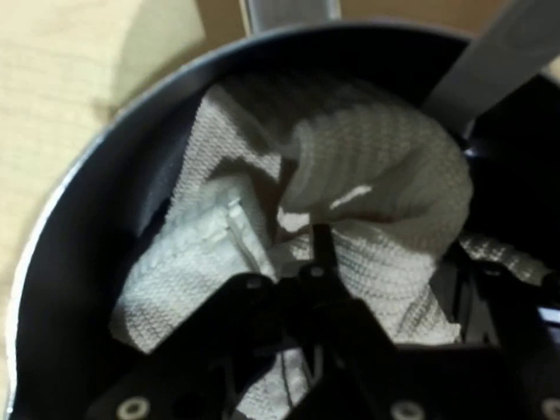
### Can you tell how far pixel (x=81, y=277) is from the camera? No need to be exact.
Roughly 16 centimeters

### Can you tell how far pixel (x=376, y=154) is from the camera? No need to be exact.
Roughly 16 centimeters

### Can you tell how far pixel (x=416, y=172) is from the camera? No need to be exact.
Roughly 15 centimeters

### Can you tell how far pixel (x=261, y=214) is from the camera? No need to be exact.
Roughly 18 centimeters

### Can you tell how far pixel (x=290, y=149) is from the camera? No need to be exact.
Roughly 16 centimeters

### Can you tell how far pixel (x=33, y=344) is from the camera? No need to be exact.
Roughly 13 centimeters

